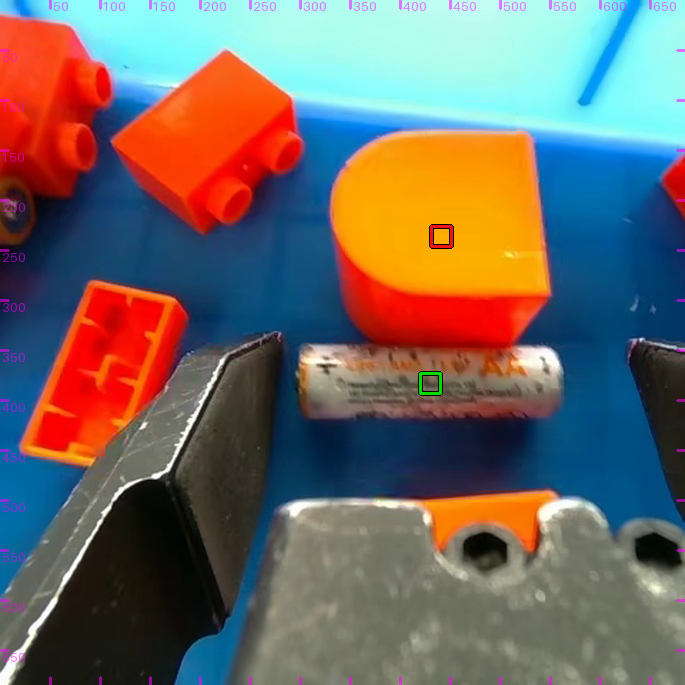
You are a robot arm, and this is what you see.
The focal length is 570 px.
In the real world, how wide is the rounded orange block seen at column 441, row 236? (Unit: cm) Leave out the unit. 4
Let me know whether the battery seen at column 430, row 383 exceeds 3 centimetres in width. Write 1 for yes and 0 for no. 0
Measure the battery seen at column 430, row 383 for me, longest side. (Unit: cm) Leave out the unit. 5
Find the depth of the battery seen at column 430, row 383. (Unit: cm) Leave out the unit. 11
